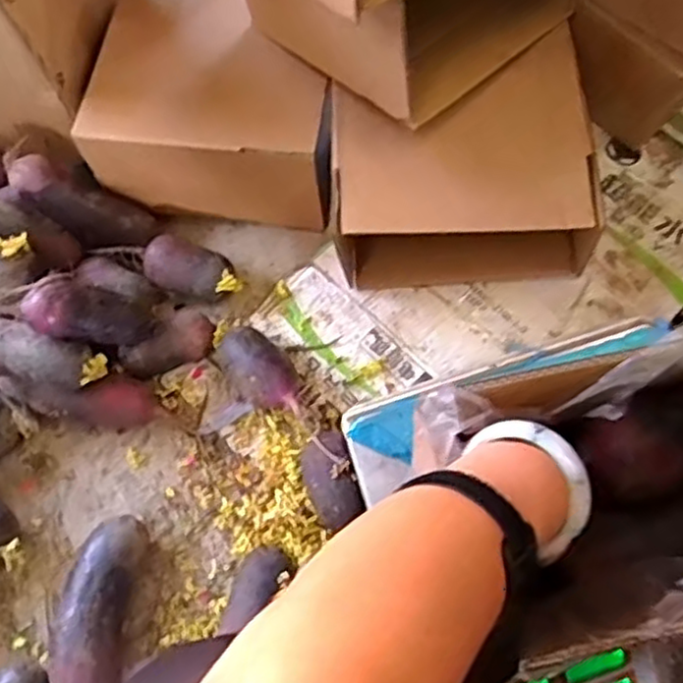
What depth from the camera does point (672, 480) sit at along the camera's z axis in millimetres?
465

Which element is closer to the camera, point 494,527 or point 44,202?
point 494,527

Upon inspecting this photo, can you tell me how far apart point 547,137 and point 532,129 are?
0.059 ft

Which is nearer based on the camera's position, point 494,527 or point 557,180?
point 494,527

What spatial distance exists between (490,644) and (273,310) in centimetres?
51.9

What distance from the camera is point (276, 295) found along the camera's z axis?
0.810m

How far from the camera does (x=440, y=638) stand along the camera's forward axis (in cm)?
23.7

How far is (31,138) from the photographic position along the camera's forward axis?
82.3 centimetres

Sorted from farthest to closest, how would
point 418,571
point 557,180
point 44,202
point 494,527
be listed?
point 44,202 > point 557,180 > point 494,527 > point 418,571

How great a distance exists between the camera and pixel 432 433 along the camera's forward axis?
0.394 metres

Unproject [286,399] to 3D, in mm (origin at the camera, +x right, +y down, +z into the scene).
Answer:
(-56, 58, 727)

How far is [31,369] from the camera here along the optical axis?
69.5cm

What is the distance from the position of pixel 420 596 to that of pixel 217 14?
73.0 centimetres

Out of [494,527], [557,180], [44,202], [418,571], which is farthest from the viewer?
[44,202]

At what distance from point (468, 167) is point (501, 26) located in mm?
156

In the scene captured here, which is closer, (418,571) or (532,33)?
(418,571)

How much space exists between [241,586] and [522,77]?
573mm

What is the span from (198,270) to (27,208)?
7.65 inches

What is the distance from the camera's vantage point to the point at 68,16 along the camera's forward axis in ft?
2.430

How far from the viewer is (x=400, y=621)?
229mm

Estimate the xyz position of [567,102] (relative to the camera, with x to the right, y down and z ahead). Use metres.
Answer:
(0.231, -0.244, 0.705)

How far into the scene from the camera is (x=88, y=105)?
2.415 ft

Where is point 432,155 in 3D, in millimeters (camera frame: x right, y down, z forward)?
(93, -189, 709)
